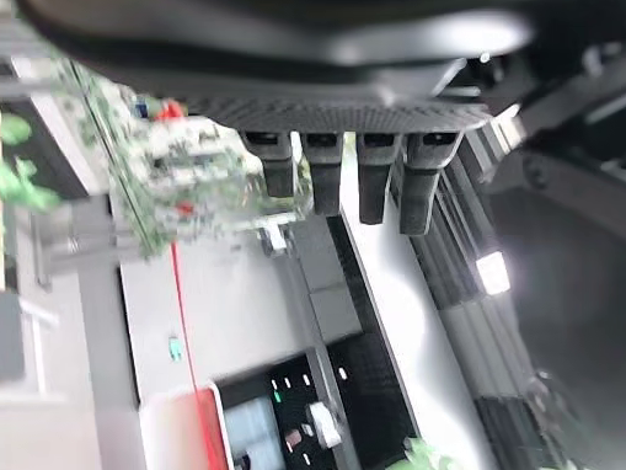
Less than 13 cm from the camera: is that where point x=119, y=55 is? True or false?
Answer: true
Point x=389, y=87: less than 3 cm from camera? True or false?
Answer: false
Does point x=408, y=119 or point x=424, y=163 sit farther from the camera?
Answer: point x=424, y=163
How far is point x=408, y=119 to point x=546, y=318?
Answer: 7.2 cm
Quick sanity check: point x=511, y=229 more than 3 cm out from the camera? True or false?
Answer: true
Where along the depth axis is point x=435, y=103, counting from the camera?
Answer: 7.0 cm
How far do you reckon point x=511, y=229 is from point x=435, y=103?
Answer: 3.6 cm
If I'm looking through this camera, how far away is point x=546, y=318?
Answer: 10.3 cm
